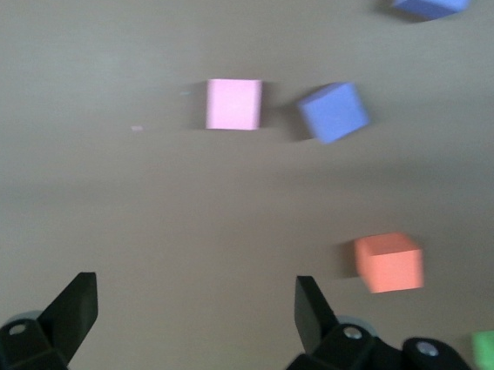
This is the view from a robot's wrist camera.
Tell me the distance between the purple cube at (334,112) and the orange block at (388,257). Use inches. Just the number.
8.6

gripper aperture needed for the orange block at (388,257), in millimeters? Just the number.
93

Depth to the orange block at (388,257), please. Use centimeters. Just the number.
46.8

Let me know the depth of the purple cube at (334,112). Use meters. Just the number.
0.424

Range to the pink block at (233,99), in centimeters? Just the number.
42.8

